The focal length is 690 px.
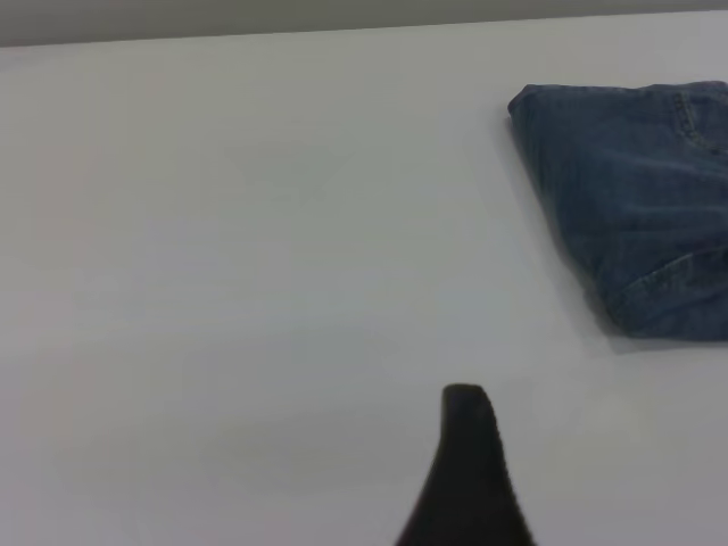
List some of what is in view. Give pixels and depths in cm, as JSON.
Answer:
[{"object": "pants", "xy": [637, 193], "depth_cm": 54.1}]

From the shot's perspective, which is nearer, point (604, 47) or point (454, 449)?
point (454, 449)

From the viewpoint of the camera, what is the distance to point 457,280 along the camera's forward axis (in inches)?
21.11

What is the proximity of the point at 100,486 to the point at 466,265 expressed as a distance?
0.300 metres

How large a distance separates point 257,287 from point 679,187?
0.335 metres

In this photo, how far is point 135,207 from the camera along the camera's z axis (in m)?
0.553

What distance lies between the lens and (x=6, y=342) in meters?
0.477

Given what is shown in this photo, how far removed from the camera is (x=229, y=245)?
1.763 ft

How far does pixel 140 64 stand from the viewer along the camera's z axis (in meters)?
0.657

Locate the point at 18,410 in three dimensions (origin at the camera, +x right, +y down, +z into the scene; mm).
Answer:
(-225, 83, 449)

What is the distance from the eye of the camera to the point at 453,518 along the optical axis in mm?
84

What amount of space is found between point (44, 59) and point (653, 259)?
22.04 inches

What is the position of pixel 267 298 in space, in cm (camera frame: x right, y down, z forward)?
(-7.6, 1.3, 51.1)

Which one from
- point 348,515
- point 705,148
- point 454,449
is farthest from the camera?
point 705,148

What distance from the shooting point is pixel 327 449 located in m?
0.447

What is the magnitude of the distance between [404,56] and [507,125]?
133 millimetres

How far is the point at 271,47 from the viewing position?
68.4 cm

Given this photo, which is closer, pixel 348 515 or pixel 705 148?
pixel 348 515
